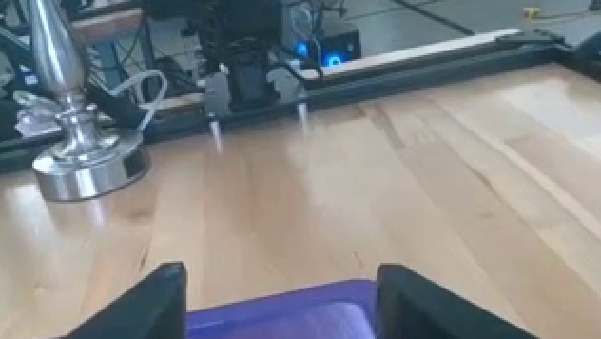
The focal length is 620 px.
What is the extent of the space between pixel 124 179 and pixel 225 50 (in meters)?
0.192

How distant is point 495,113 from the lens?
66.6 centimetres

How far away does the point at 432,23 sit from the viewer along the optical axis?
14.329ft

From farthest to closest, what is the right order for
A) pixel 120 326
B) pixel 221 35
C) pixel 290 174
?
pixel 221 35, pixel 290 174, pixel 120 326

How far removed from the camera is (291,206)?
544 millimetres

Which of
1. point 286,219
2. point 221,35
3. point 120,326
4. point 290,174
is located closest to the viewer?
point 120,326

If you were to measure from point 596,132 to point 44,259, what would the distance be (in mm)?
504

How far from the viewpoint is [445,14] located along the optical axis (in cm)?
454.1

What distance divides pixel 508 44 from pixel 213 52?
372mm

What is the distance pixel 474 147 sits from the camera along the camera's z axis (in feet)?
1.967

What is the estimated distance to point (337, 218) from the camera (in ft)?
1.685

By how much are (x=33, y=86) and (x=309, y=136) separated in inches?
13.55

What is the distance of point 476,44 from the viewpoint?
2.774 ft

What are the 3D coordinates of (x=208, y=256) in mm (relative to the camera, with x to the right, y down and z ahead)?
(-74, 69, 488)

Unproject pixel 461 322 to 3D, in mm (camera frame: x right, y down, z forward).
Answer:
(21, 20, 84)

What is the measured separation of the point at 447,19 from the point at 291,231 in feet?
13.757

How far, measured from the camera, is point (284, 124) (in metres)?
0.742

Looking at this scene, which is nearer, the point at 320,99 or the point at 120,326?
the point at 120,326

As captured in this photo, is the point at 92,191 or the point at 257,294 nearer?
the point at 257,294

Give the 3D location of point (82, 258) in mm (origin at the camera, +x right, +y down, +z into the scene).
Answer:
(-187, 76, 514)

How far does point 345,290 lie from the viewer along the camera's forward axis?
33.3cm

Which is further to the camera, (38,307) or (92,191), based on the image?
(92,191)

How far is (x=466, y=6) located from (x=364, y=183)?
441.2cm
